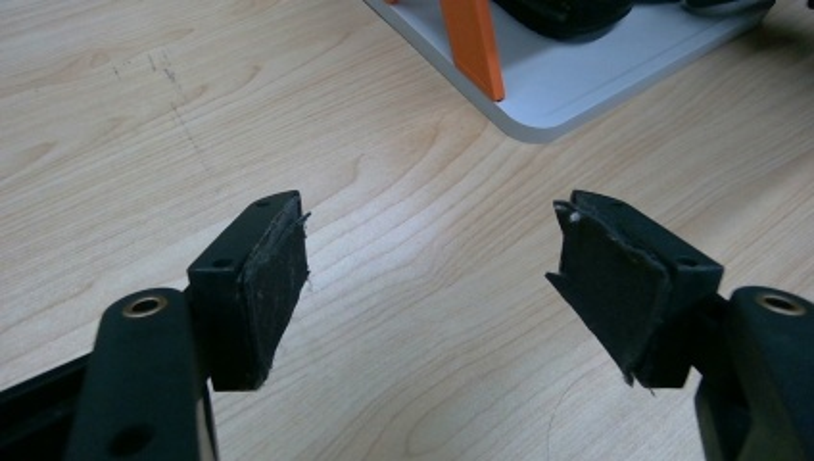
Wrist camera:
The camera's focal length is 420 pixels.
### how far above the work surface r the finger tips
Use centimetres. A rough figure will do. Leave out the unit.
8

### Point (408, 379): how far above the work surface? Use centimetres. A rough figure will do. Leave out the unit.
0

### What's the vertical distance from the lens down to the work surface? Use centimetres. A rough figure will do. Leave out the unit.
17

